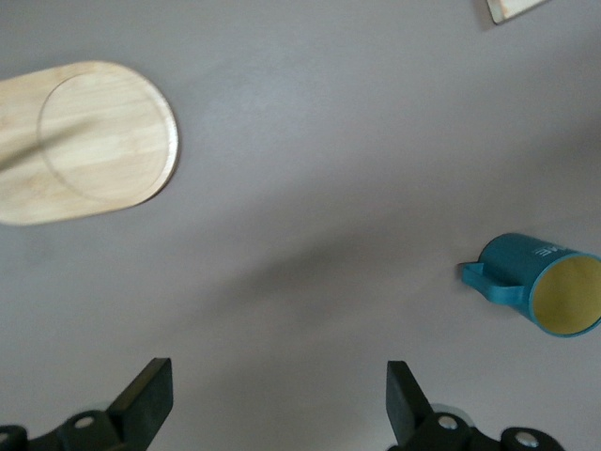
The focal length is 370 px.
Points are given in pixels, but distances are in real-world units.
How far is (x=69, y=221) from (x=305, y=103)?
266mm

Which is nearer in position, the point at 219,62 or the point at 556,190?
the point at 219,62

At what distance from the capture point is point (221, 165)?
36.6 centimetres

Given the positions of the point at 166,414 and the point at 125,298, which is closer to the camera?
the point at 166,414

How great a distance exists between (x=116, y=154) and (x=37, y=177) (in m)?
0.08

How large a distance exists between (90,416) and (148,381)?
0.077ft

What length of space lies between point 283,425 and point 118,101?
1.303 ft

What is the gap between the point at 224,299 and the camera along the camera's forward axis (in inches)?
15.59

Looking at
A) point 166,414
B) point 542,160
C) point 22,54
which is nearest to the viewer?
point 166,414

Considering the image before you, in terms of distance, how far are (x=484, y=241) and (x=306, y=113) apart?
24.2cm

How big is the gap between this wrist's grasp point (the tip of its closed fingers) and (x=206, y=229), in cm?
24.1

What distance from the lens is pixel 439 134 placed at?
1.233 ft

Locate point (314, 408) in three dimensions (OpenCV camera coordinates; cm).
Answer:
(1.3, 21.4, 43.4)

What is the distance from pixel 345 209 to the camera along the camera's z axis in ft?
1.26

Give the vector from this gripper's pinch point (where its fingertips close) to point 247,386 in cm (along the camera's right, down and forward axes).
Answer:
(-5.5, 12.0, 25.7)

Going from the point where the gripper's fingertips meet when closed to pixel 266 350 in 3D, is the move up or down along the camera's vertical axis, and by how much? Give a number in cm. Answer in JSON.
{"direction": "down", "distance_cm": 7.6}

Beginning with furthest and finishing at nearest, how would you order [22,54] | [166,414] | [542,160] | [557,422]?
[557,422]
[542,160]
[22,54]
[166,414]

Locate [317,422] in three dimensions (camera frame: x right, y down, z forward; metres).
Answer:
(0.018, 0.234, 0.439)

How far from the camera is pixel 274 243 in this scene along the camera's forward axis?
0.39 m

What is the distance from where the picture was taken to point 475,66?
364mm

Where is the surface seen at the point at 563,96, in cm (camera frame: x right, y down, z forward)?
(27.2, -13.9, 37.7)

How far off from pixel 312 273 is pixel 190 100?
21.5 cm

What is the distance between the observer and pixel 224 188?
14.60 inches

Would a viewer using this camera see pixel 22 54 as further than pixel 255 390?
No

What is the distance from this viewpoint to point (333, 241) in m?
0.39

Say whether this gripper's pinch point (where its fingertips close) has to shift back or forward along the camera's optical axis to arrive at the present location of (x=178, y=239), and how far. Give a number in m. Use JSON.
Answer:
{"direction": "forward", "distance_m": 0.214}

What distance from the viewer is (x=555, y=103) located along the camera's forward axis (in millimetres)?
378
